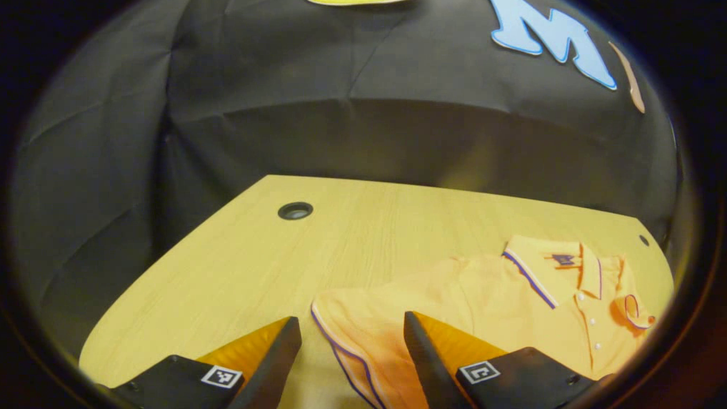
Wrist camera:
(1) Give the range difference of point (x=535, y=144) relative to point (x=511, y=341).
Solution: 22.7 cm
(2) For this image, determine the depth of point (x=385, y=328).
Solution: 16.9 cm
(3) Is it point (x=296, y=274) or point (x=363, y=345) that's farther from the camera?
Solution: point (x=296, y=274)
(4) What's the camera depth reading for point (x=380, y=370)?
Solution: 12.7 cm
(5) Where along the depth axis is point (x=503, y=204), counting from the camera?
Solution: 39.3 cm
